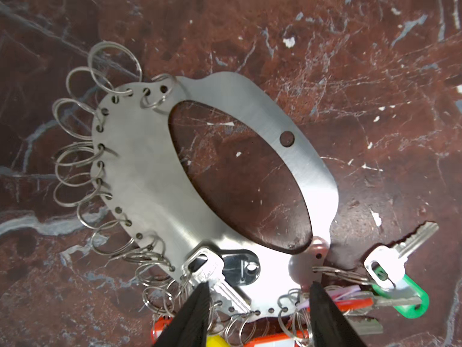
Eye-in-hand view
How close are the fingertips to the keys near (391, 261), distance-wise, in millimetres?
99 mm
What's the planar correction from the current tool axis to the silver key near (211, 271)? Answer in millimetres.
left by 29 mm / down by 21 mm
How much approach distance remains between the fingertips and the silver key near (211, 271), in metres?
0.03 m
